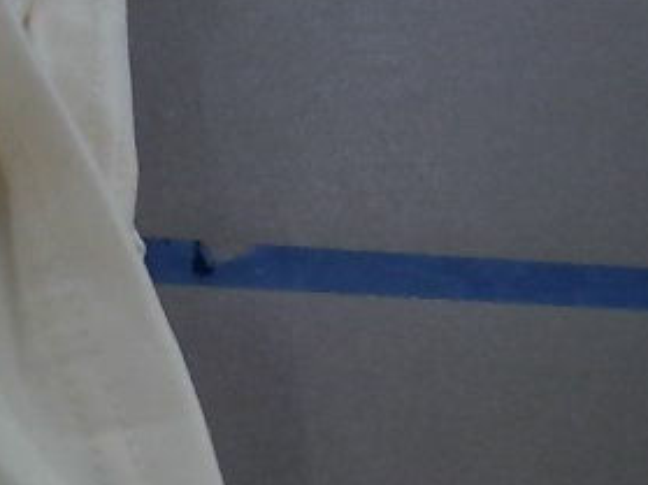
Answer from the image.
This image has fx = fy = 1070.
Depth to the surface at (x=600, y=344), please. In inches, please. About 8.8 in.
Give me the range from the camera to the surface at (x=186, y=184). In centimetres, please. About 22.1 cm.
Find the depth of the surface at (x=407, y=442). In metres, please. About 0.204 m.
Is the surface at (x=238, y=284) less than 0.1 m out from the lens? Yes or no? No.
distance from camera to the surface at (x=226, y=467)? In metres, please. About 0.195 m.
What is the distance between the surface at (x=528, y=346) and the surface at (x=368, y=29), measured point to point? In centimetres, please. About 8.1 cm.
